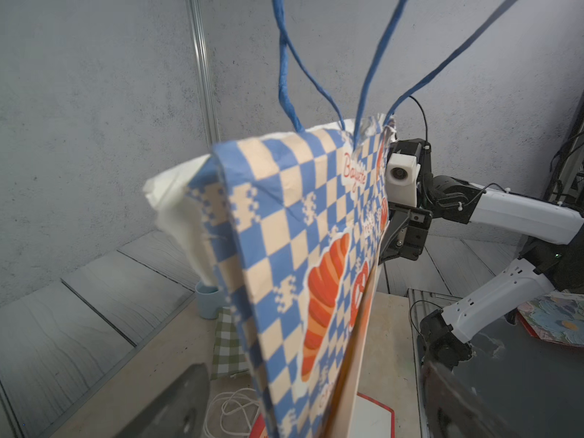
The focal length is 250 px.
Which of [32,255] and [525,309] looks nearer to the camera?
[32,255]

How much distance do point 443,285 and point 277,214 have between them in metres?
0.927

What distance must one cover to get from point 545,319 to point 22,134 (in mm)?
1299

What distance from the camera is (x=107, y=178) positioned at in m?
0.595

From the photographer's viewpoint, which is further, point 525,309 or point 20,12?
point 525,309

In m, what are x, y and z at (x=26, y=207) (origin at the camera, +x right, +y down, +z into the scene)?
(-0.472, -0.018, 0.472)

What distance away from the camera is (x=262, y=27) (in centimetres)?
71.4

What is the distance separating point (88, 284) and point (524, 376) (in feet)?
3.413

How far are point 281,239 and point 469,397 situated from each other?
68 mm

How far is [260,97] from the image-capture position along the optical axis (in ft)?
2.575

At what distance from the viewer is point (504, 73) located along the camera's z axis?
1.859ft

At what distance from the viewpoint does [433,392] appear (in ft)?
0.260

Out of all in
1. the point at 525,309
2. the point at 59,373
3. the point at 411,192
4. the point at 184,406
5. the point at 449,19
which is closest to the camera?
the point at 184,406

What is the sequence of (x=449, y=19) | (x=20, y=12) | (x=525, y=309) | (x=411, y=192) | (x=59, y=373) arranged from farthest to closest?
(x=525, y=309) → (x=449, y=19) → (x=59, y=373) → (x=20, y=12) → (x=411, y=192)

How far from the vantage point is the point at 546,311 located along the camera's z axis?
69.2 cm

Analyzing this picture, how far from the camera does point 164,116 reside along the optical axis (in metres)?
0.707

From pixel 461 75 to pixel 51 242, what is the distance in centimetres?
97.5

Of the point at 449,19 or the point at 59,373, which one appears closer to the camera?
the point at 59,373

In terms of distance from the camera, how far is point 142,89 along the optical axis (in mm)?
643

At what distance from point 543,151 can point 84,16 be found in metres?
1.058

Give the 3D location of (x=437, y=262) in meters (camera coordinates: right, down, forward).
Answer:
(0.487, 0.138, 0.780)

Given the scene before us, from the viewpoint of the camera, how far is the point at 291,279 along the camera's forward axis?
71 mm

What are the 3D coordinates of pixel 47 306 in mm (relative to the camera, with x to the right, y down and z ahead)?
(-473, 159, 499)
